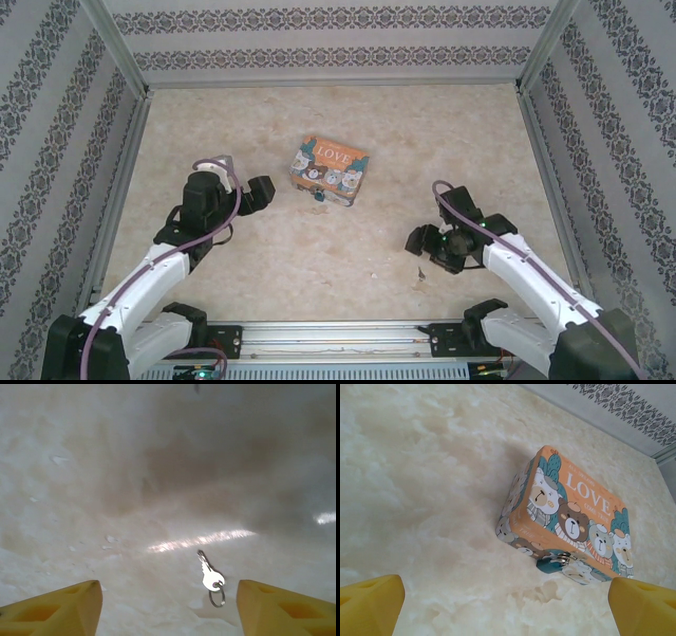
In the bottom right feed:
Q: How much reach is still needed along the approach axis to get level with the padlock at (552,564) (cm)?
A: 14.0 cm
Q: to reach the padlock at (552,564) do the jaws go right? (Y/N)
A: Y
